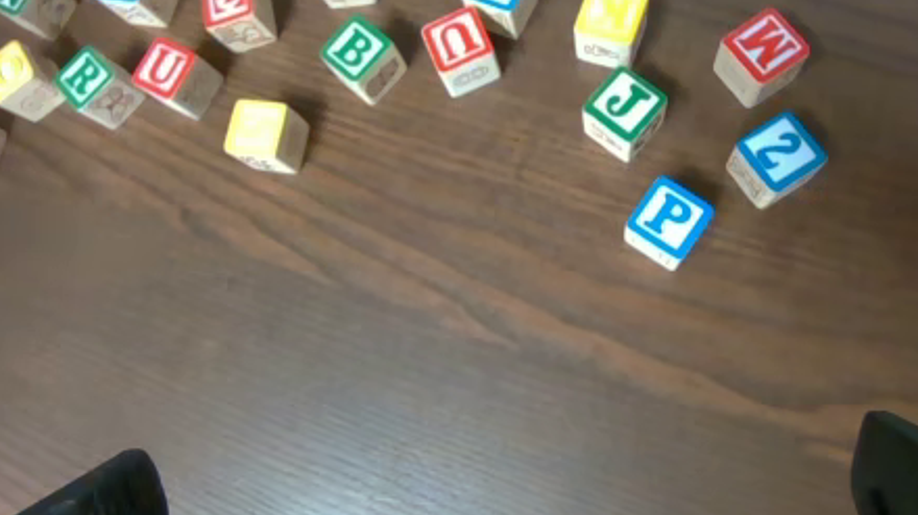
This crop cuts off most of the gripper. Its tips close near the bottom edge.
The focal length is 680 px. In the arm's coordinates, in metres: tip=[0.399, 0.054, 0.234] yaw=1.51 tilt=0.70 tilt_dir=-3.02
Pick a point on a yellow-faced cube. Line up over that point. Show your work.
Yellow-faced cube: at (612, 17)
Going straight down, the gripper lands at: (566, 443)
Error right in the image: about 0.030 m
Error up in the image: about 0.203 m
Image right, in the arm's axes = (cos(yaw), sin(yaw)) = (cos(1.51), sin(1.51)) = (0.061, 0.998)
Image up, in the arm's axes = (-sin(yaw), cos(yaw)) = (-0.998, 0.061)
Move = error right * image right + error up * image up = 0.030 * (0.061, 0.998) + 0.203 * (-0.998, 0.061) = (-0.201, 0.042) m
New position = tip + move = (0.399, 0.054) + (-0.201, 0.042) = (0.198, 0.096) m
Distance to move = sqrt((-0.201)^2 + 0.042^2) = 0.205 m
Lined up before the move (within 0.02 m)? 0.205 >= 0.02, so no
